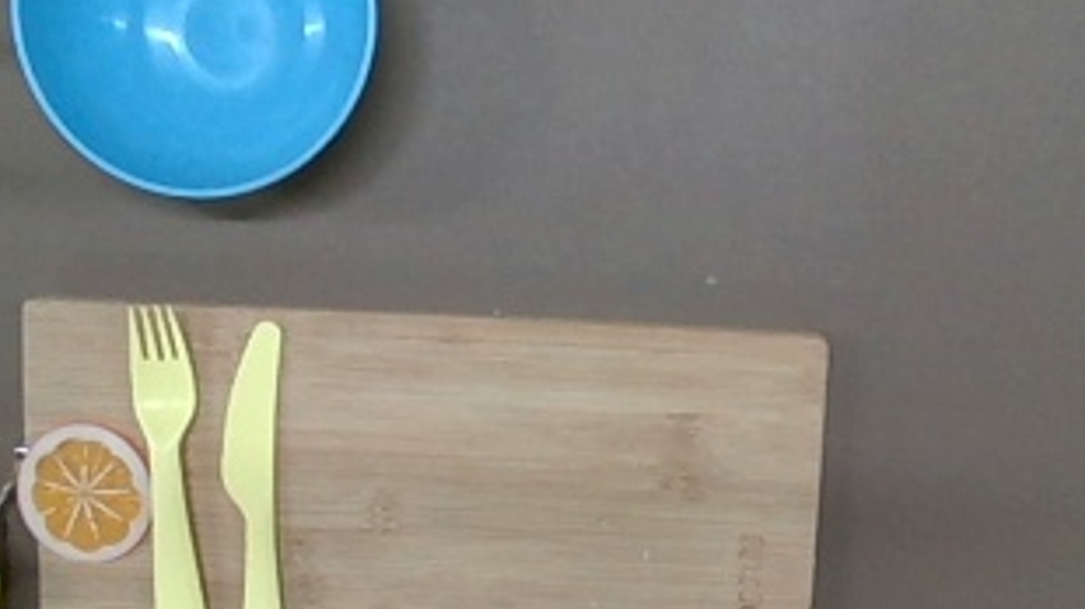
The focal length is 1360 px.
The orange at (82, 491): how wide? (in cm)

5.4 cm

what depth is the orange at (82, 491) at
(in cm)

55.8 cm

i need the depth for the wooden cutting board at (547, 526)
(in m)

0.563 m

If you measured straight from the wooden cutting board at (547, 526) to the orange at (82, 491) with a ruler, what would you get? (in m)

0.193 m

